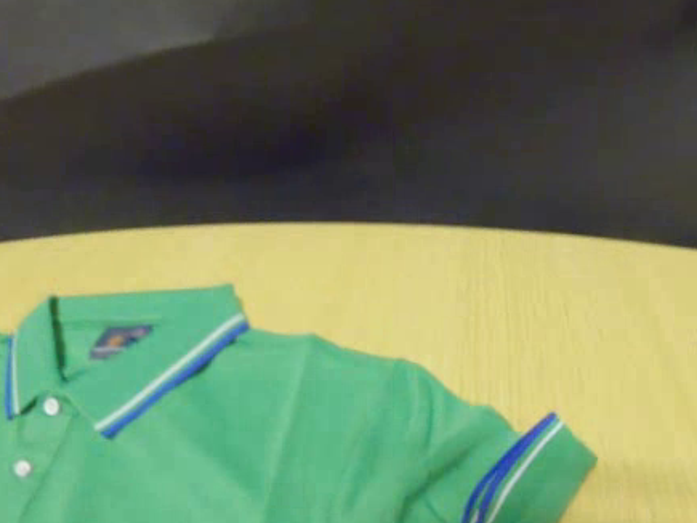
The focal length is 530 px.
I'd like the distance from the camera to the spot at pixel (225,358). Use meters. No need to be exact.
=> I'd estimate 0.26 m.
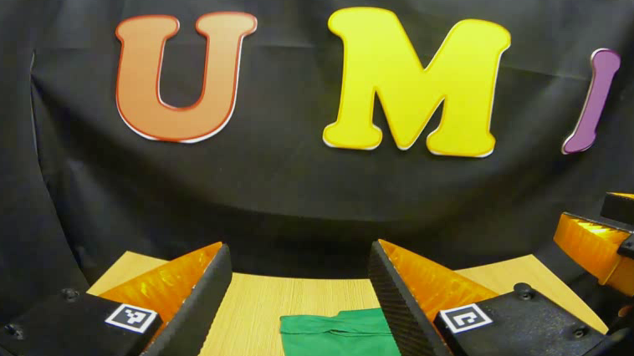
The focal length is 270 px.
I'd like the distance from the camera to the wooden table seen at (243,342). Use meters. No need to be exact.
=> I'd estimate 0.35 m.
